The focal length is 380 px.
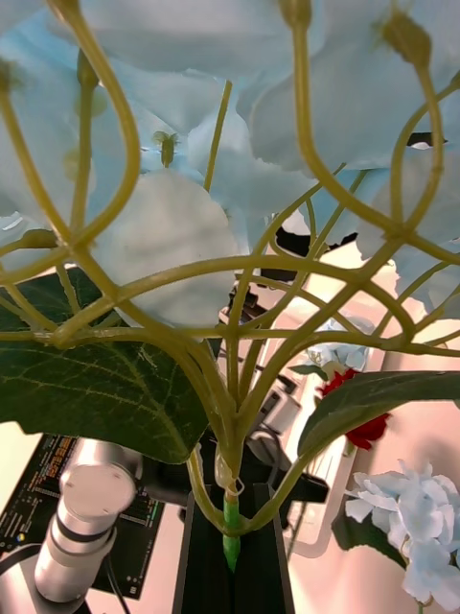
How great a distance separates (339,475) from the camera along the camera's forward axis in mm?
520

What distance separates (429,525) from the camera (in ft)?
0.99

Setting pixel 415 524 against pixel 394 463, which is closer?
pixel 415 524

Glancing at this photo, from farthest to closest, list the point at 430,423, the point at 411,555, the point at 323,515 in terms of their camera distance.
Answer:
the point at 323,515
the point at 430,423
the point at 411,555

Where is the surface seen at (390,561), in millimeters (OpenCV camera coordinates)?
(189, 289, 425)

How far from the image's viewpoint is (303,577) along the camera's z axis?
0.57 metres

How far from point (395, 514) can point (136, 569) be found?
5.118 feet

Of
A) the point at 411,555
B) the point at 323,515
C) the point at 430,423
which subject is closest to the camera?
the point at 411,555

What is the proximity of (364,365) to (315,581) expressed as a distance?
324 mm

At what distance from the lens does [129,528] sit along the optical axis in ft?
5.28

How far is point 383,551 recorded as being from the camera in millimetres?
344

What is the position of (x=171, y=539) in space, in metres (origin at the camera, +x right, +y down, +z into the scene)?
(-0.233, 0.998, 1.611)

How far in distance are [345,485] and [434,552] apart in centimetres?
23.3

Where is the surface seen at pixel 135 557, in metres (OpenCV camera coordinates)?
(-0.370, 1.032, 1.542)

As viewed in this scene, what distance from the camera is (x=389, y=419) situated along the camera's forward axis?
503mm

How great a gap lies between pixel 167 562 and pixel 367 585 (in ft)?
4.52

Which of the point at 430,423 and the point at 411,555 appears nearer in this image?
the point at 411,555

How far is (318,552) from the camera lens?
50.5cm

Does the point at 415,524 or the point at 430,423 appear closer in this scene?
the point at 415,524

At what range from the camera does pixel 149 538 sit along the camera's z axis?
159.7 cm

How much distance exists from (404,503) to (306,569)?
1.143 feet

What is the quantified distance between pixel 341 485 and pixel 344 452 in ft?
0.15

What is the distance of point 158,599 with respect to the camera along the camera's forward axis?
1.45 m
